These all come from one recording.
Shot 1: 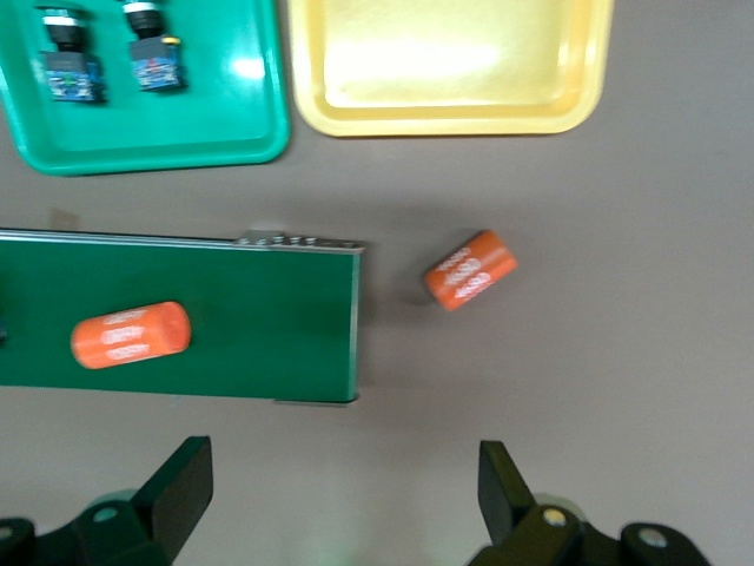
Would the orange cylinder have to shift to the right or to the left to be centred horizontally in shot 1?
right
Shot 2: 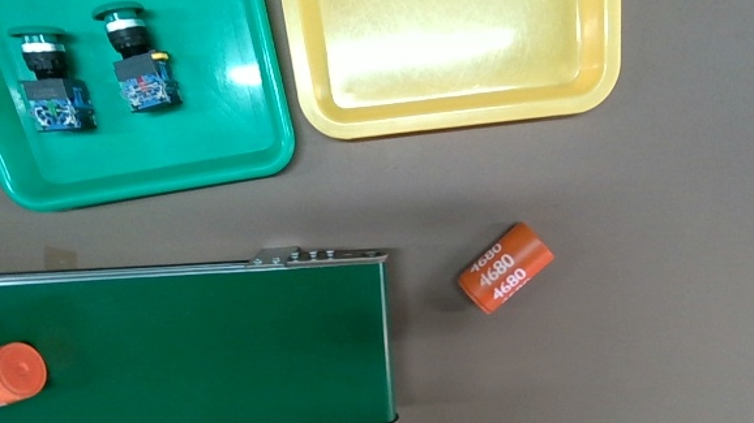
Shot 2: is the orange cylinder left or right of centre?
right
